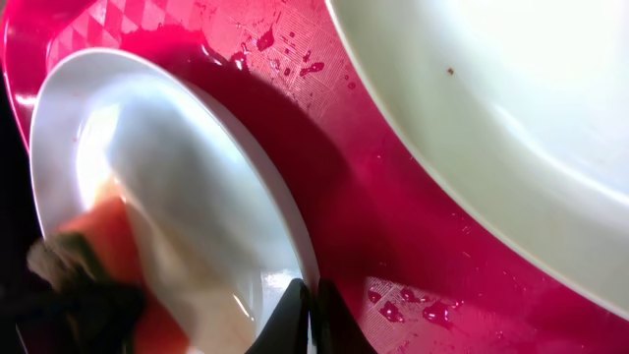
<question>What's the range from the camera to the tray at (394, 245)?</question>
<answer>3.8in</answer>
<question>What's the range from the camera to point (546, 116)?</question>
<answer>2.6in</answer>
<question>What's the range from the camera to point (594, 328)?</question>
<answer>3.0in</answer>
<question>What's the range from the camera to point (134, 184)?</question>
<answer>5.8in</answer>
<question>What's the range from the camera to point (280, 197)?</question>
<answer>4.2in</answer>
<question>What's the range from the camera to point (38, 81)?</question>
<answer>7.0in</answer>
